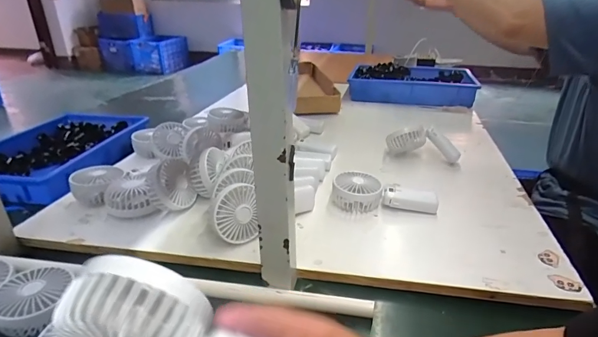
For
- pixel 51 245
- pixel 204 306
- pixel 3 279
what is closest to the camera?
pixel 204 306

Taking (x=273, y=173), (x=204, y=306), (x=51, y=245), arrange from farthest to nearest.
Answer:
(x=51, y=245)
(x=273, y=173)
(x=204, y=306)

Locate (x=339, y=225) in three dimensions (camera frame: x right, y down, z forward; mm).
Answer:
(69, 94, 626)

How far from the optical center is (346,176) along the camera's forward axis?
666 mm

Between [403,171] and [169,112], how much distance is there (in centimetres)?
84.2

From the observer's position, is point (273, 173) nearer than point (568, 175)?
Yes

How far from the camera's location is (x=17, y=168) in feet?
2.776

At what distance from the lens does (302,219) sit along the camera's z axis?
634 mm

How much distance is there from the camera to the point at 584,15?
58.6 cm

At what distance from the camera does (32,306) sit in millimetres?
476

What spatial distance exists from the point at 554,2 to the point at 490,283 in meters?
0.451

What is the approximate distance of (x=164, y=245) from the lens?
579 mm

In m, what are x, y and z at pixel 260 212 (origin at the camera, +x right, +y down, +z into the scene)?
(-0.044, 0.052, 0.451)

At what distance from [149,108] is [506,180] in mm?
1087

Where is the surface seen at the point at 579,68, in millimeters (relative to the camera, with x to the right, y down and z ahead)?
(507, -181, 644)

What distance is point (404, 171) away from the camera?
0.784m

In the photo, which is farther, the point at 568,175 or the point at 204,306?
the point at 568,175

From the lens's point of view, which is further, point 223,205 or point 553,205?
point 553,205

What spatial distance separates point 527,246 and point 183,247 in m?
0.513

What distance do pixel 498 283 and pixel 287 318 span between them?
327mm

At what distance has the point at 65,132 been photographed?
0.984 m

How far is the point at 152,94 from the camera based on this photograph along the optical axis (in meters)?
1.401

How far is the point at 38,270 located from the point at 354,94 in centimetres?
94.6
